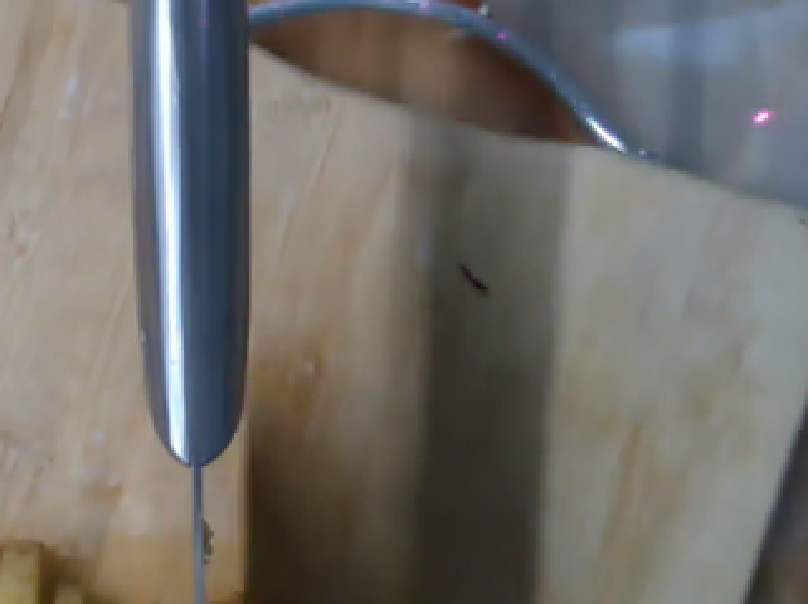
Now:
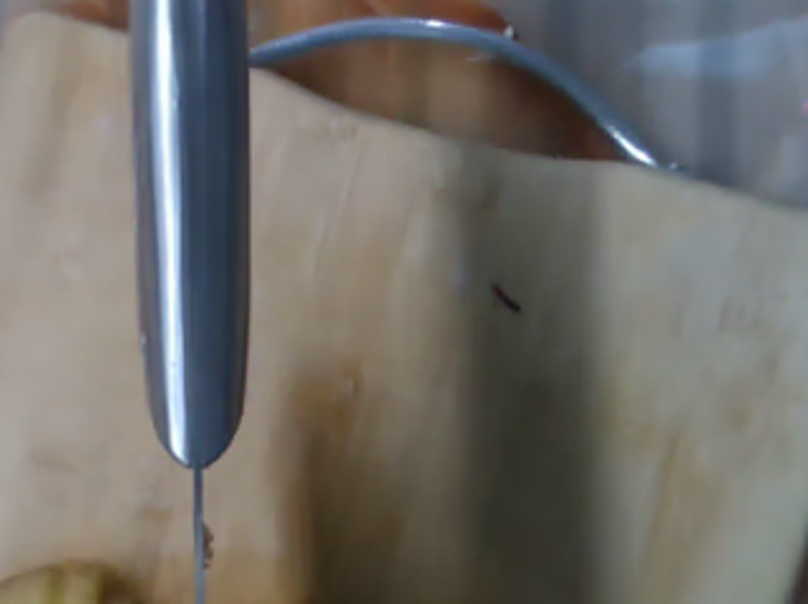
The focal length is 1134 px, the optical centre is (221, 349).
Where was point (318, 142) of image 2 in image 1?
[289, 112]
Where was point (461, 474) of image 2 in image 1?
[424, 456]
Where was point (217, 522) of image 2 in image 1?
[172, 499]
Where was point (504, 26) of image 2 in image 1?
[479, 4]
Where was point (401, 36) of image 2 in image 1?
[377, 8]
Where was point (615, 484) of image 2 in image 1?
[578, 471]
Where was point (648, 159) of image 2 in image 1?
[617, 144]
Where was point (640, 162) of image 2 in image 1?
[610, 146]
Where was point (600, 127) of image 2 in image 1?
[571, 109]
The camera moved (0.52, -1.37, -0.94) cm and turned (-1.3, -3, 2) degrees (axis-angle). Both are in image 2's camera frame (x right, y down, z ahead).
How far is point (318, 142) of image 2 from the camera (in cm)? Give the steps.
Match in image 1: (289, 112)
Lens distortion: small
Corrected for the turn = (289, 112) rotated by (1.3, 3, -2) degrees = (340, 81)
Shift in y = 81 - 142 = -61 px
Pixels from centre = 81 - 349 = -268 px
Depth = (focal length × move down - pixels from centre × move ahead) / shift = (1134 × (-1.37) - (-268) × (-0.94)) / (-61) = (-1553.58 - 251.92) / (-61) = -1805.5 / (-61) = 29.6 cm
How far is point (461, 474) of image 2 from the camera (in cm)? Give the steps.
Match in image 1: (424, 456)
Lens distortion: small
Corrected for the turn = (424, 456) rotated by (1.3, 3, -2) degrees = (489, 423)
Shift in y = 423 - 474 = -51 px
Pixels from centre = 423 - 349 = 74 px
Depth = (focal length × move down - pixels from centre × move ahead) / shift = (1134 × (-1.37) - 74 × (-0.94)) / (-51) = (-1553.58 - (-69.56)) / (-51) = -1484.02 / (-51) = 29.1 cm
